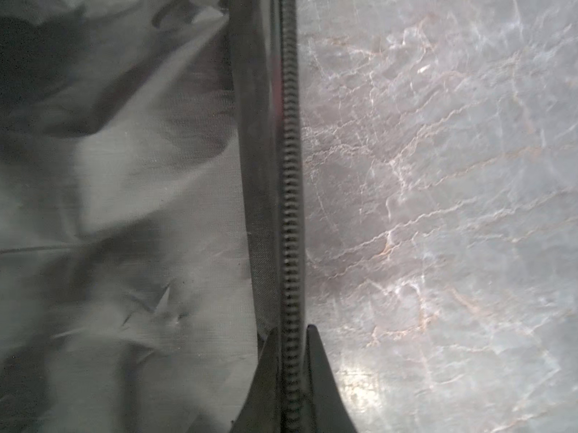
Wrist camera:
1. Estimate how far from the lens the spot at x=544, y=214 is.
15.0cm
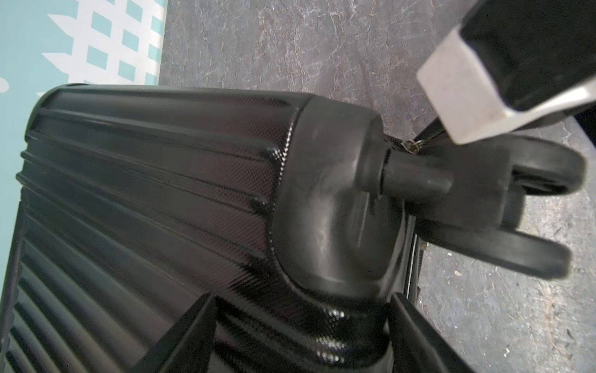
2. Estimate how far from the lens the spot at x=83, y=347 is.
14.6cm
